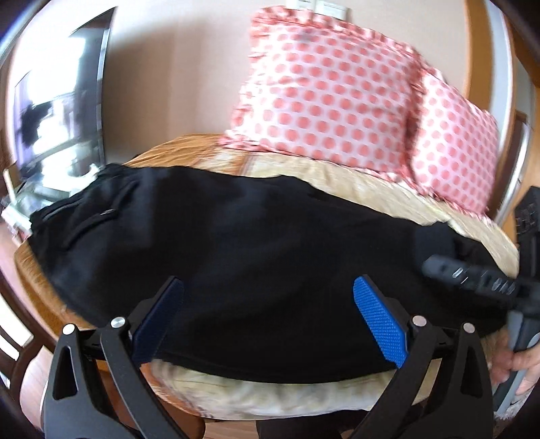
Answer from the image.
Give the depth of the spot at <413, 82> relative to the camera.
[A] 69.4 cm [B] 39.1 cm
B
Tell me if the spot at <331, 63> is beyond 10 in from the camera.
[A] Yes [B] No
A
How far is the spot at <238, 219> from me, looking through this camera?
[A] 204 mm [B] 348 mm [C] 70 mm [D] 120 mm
A
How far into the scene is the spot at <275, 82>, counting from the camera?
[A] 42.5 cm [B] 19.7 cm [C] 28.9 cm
A
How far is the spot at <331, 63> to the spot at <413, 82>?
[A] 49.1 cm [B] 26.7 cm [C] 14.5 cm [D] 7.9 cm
B
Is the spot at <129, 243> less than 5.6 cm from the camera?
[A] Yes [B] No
B
